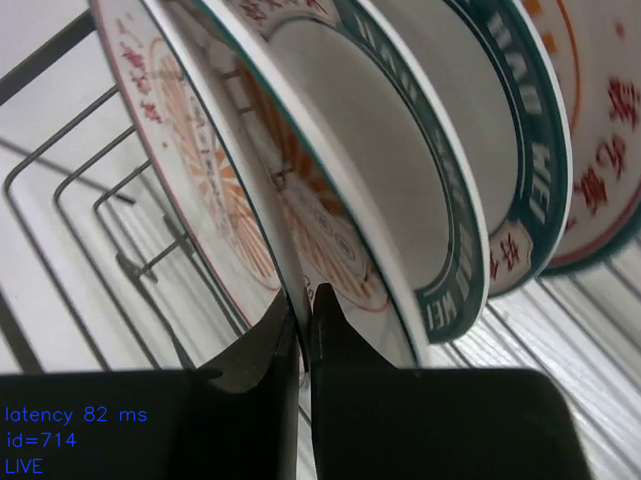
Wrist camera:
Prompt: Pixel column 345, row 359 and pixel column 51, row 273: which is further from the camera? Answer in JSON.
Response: {"answer": "pixel column 51, row 273"}

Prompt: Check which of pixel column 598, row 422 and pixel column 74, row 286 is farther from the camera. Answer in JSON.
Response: {"answer": "pixel column 74, row 286"}

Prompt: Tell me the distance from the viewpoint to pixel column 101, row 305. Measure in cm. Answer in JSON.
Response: {"answer_cm": 30.0}

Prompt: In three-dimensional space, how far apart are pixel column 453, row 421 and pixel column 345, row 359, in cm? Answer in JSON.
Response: {"answer_cm": 5.2}

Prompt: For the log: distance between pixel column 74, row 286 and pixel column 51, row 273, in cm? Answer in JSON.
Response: {"answer_cm": 2.3}

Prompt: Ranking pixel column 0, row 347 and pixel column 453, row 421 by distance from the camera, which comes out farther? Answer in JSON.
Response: {"answer": "pixel column 0, row 347"}

